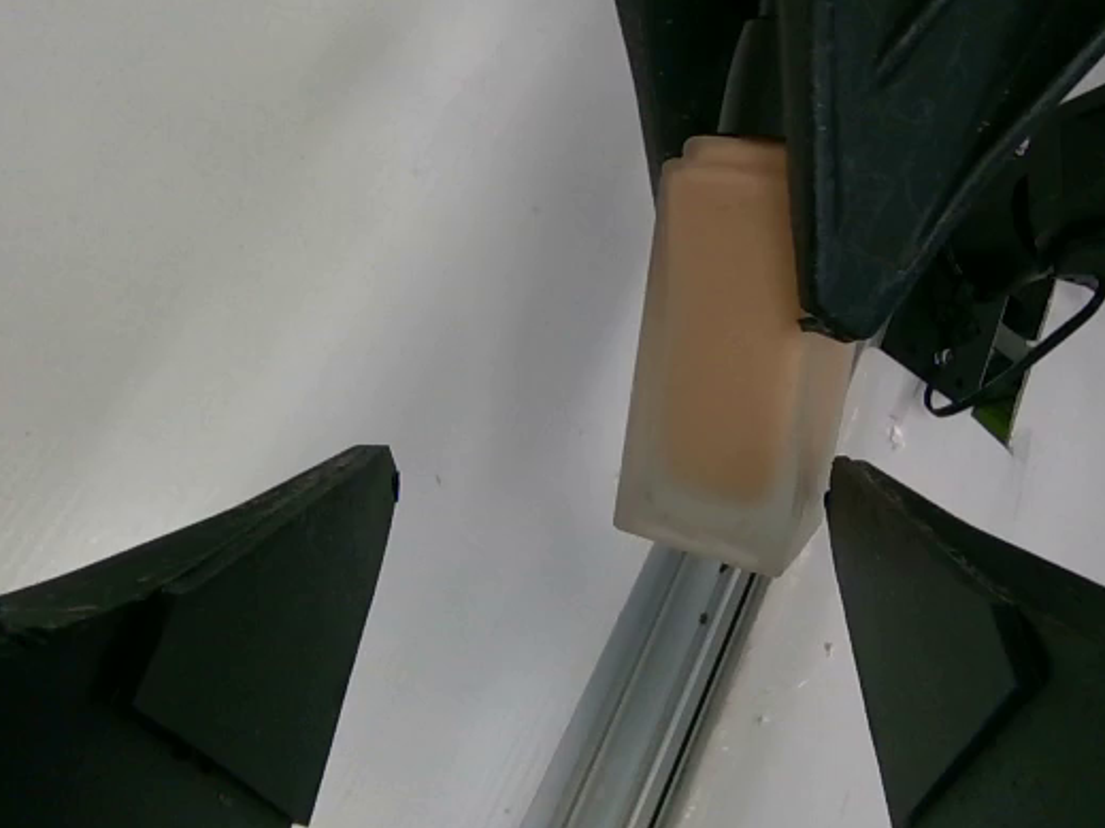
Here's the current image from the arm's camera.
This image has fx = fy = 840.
What distance is the tan bottle from the camera at? (in centimetres) Answer in JSON.
=> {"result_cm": 13.5}
What width must the gripper clear to close on the tan bottle? (in centimetres) Answer in JSON.
=> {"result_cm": 3.7}
Tell me the actual length of the tan bottle. (in centimetres) Answer in JSON.
=> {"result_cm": 6.9}
